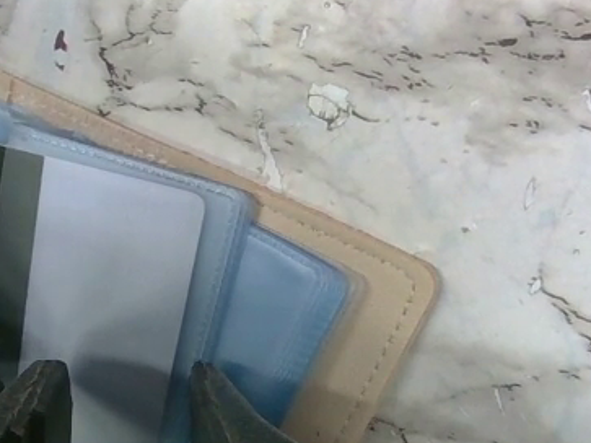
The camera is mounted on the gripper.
Operator: Along the viewing direction, how far away is the spot at pixel (391, 308) (millimeters)? Format: JSON
Robot: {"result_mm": 139}
Operator: Report the depth value at the spot at pixel (575, 35). (in millimeters) Format: JSON
Robot: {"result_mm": 125}
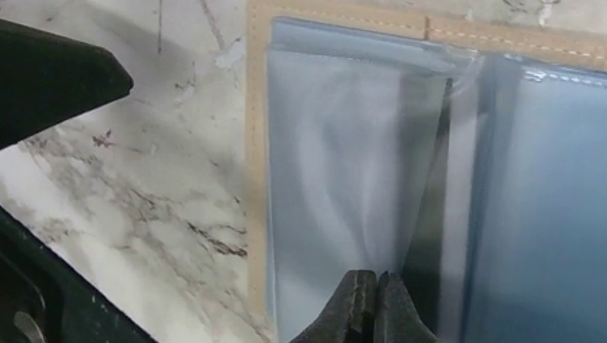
Operator: Along the viewing direction, how far away is the spot at pixel (137, 218) (millimeters)? Format: JSON
Robot: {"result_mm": 245}
Operator: Report the depth value at the spot at pixel (146, 184). (in millimeters) Format: JSON
Robot: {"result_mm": 235}
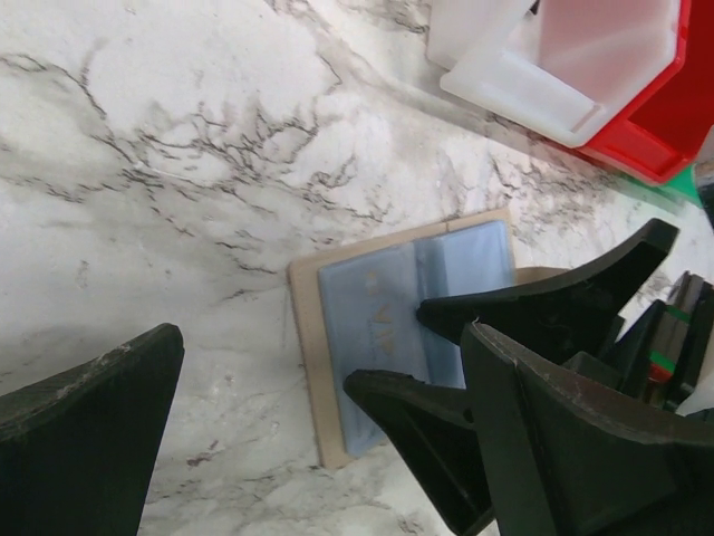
Operator: Along the viewing direction, how far away is the spot at pixel (511, 371) (millimeters)? Format: JSON
Robot: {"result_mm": 108}
Operator: Report the depth value at the spot at pixel (135, 251). (in millimeters) Format: JSON
Robot: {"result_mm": 177}
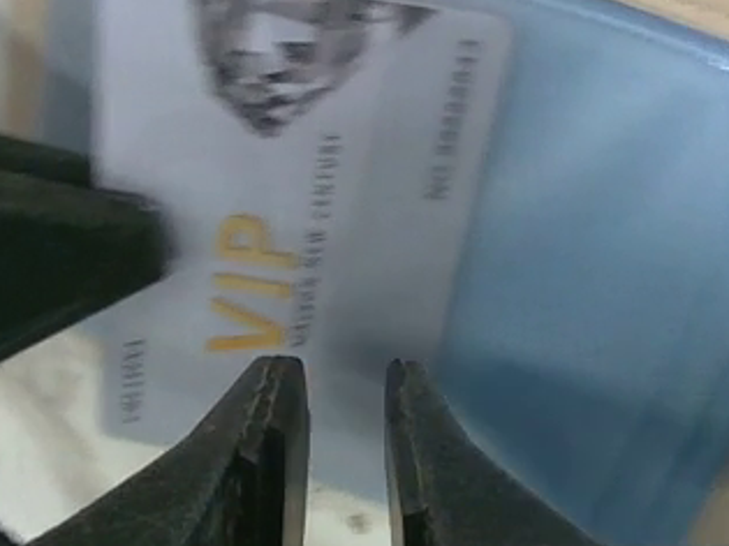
Operator: Along the viewing direction, how far away is the spot at pixel (447, 359) (millimeters)? Format: JSON
Robot: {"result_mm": 158}
Operator: Report the depth value at the spot at pixel (28, 352). (in millimeters) Format: JSON
Robot: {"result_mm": 222}
